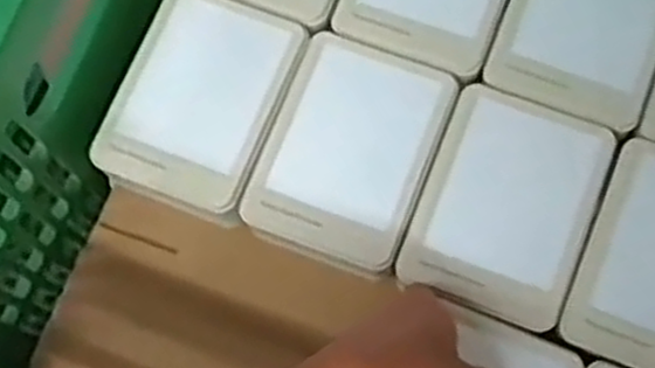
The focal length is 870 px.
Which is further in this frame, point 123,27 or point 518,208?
point 123,27

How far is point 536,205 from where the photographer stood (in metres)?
0.539

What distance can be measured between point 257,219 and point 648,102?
0.258 m

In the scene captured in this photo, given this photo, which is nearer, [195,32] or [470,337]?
[470,337]

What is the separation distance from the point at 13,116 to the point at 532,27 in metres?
0.323

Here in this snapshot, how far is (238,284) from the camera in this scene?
580 millimetres

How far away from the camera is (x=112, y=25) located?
58.7 cm

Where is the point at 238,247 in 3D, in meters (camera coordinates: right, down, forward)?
(-0.061, 0.043, 0.585)

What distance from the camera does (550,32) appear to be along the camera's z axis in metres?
0.559

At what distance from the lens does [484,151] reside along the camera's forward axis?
1.812ft

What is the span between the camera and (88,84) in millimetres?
585

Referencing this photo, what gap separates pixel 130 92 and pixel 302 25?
0.399 feet

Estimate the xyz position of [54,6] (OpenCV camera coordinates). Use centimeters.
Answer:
(-16.1, -10.4, 52.4)

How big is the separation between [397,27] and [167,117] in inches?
6.36

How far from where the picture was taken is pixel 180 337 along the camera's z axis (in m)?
0.577

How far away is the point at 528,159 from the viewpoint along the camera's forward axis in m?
0.547

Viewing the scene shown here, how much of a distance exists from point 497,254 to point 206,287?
7.70 inches

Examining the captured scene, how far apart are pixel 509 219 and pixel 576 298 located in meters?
0.063

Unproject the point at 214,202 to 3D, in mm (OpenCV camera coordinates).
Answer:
(-72, 12, 556)

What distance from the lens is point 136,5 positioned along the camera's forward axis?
0.607m
